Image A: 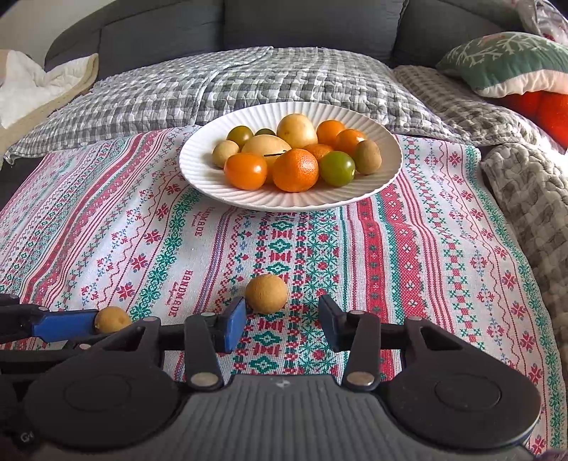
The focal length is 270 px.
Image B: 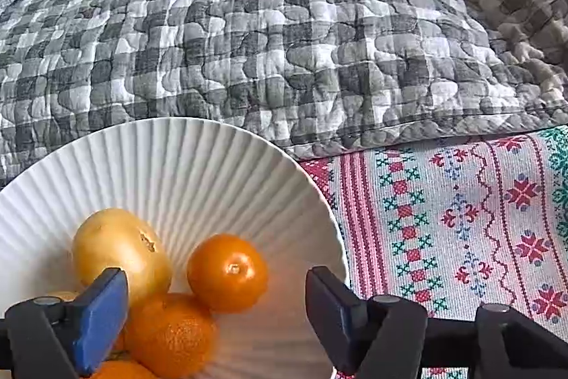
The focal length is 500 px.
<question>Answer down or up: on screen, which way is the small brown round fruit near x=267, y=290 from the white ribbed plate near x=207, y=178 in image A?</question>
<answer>down</answer>
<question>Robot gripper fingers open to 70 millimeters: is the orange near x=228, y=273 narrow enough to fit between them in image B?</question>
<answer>yes</answer>
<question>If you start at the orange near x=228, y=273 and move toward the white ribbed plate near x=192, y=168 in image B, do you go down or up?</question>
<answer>up</answer>
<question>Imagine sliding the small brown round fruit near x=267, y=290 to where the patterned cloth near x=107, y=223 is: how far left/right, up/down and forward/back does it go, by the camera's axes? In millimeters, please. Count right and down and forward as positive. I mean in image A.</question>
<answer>[-160, -46, 63]</answer>
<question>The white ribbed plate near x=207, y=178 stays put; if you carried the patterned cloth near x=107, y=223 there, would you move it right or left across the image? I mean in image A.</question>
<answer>right</answer>
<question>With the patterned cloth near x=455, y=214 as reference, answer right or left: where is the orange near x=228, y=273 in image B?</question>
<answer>left</answer>
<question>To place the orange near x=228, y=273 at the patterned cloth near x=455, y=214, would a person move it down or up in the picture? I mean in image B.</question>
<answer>up</answer>
